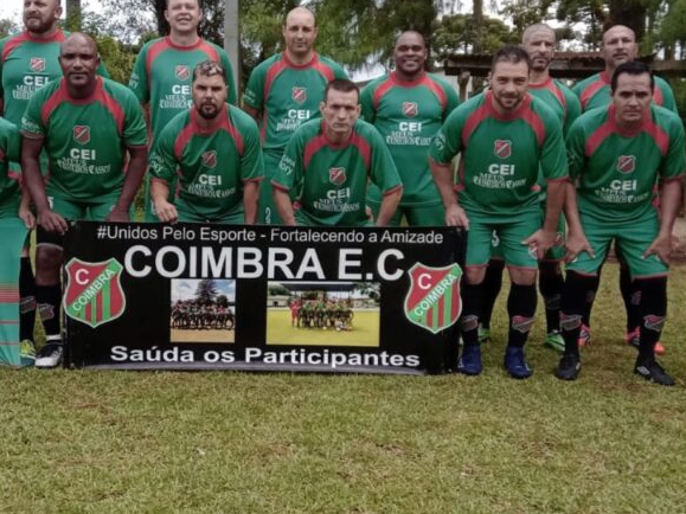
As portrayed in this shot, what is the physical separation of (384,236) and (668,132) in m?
1.76

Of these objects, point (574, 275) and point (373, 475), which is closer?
point (373, 475)

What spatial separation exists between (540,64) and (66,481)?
4223 mm

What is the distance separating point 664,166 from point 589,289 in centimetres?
84

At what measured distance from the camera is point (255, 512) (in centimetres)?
319

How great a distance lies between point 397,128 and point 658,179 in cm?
161

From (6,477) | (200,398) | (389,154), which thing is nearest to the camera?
(6,477)

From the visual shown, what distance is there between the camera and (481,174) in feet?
17.0

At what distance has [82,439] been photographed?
3.81 m

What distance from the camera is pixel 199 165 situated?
5.14 metres

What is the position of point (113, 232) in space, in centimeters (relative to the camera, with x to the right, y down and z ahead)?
(-135, -14, 488)

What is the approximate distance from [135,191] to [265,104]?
1.21 meters

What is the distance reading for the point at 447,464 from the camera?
375 centimetres

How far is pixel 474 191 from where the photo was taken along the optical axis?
17.3ft

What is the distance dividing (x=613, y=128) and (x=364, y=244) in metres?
1.61

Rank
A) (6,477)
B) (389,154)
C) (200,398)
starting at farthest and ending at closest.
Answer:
(389,154)
(200,398)
(6,477)

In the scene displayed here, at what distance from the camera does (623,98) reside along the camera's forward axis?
4.98m

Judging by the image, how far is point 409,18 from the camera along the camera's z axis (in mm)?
10568

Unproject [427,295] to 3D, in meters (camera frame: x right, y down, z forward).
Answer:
(0.48, 0.22, 5.06)

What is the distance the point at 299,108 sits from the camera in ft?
19.1

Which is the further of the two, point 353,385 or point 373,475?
point 353,385

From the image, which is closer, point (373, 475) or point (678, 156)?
point (373, 475)

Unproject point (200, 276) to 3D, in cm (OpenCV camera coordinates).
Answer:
(-84, 11, 494)
